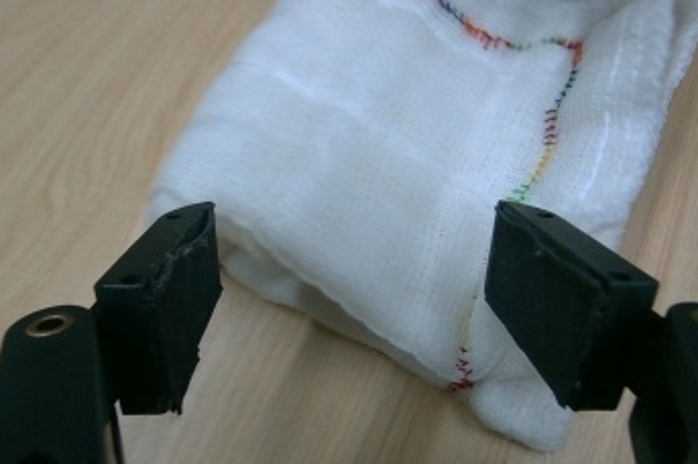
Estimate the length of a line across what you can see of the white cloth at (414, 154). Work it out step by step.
True span ≈ 11.2 cm
Endpoints: (215, 87), (621, 225)
Span in the image = sqrt((621 - 215)^2 + (225 - 87)^2) = 429 px
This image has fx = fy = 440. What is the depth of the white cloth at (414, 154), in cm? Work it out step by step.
Depth = focal length * true span / span in the image = 440 * 11.2 / 429 = 11.5 cm
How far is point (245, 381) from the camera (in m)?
0.13
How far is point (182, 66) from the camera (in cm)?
18.1
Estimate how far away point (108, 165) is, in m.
0.16
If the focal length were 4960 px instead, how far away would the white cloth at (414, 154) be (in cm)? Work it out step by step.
Depth = focal length * true span / span in the image = 4960 * 11.2 / 429 = 129.5 cm
